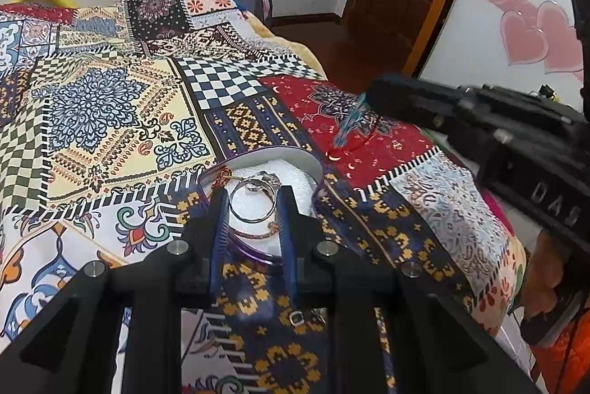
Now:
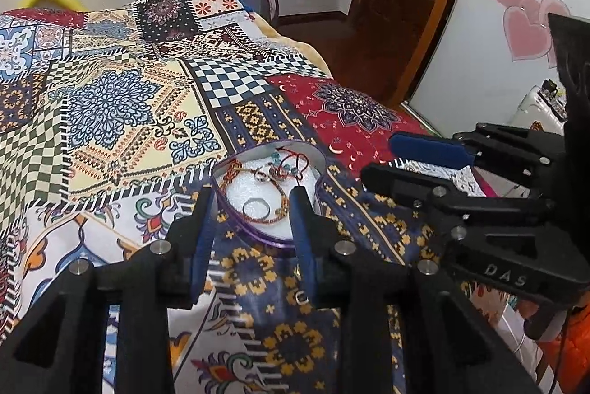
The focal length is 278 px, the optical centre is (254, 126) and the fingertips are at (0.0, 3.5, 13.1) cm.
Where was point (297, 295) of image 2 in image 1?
[291, 316]
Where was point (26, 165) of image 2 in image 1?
[5, 168]
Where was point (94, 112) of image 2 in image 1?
[76, 112]
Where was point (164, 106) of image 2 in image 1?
[150, 107]
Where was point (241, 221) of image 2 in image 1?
[230, 235]
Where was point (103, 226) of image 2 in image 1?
[83, 236]
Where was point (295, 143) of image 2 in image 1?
[289, 149]
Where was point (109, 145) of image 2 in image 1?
[90, 148]
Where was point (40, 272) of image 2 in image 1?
[16, 285]
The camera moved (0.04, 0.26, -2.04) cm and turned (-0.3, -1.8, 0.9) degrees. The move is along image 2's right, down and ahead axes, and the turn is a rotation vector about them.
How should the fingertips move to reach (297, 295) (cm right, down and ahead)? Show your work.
Same point in image 1: (291, 316)
Lens distortion: too large to triangulate
Estimated depth ≈ 17.6 cm
Right of the camera ≈ 3.1 cm
Down from the camera ≈ 12.5 cm
From the fingertips = (right, down, depth) - fingertips = (3.1, 12.5, 17.6) - (0.0, 3.5, 13.1) = (3.1, 9.0, 4.5) cm
If I closed now, would that point be between the fingertips? no
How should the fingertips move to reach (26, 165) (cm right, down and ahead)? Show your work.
Same point in image 1: (5, 168)
Lens distortion: too large to triangulate
Estimated depth ≈ 22.4 cm
Right of the camera ≈ -24.7 cm
Down from the camera ≈ 4.3 cm
From the fingertips = (right, down, depth) - fingertips = (-24.7, 4.3, 22.4) - (0.0, 3.5, 13.1) = (-24.7, 0.8, 9.3) cm
If I closed now, would that point be between the fingertips? no
